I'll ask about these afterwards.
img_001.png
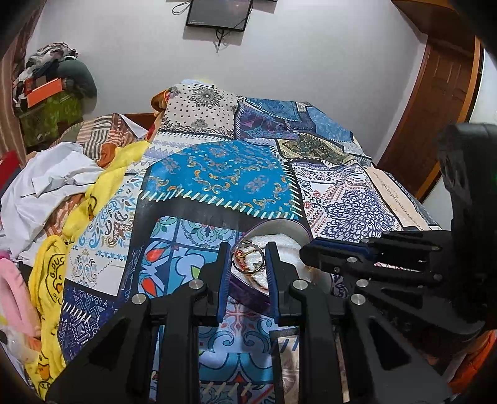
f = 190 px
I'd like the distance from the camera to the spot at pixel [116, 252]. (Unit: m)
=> 0.179 metres
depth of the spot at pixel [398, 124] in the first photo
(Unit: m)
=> 1.580 metres
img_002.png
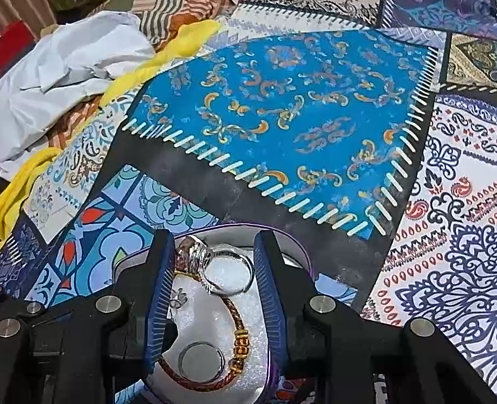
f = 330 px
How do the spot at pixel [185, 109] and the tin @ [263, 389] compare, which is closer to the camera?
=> the tin @ [263, 389]
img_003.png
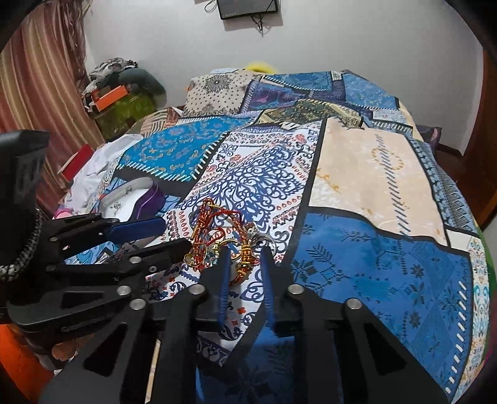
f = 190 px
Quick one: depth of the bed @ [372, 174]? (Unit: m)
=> 0.191 metres
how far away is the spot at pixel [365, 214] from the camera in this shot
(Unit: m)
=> 0.140 metres
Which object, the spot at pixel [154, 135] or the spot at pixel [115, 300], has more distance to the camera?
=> the spot at pixel [154, 135]
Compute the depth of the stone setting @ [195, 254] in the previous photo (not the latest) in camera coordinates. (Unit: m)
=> 0.176 metres
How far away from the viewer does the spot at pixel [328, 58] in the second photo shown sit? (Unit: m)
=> 0.283 metres
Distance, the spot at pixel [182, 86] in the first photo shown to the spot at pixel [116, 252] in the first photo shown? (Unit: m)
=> 0.538 metres
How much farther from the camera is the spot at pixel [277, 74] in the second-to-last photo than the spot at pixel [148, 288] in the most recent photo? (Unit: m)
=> 0.144 metres
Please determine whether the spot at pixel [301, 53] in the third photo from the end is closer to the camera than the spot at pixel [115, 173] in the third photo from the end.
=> no
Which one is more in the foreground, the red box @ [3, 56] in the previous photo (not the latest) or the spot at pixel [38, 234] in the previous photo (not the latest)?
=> the spot at pixel [38, 234] in the previous photo (not the latest)
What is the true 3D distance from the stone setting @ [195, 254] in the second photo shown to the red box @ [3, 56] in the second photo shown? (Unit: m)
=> 1.080 metres
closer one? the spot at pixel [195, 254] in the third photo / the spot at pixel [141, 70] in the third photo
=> the spot at pixel [195, 254] in the third photo
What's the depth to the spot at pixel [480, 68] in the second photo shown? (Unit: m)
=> 0.268 metres
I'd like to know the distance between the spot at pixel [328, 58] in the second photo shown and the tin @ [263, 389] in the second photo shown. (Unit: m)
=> 0.269 metres
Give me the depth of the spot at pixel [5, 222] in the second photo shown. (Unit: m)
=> 0.446 metres
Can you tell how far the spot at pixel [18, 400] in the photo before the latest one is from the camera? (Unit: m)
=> 0.050 metres
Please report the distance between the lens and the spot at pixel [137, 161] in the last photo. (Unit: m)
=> 0.318 metres
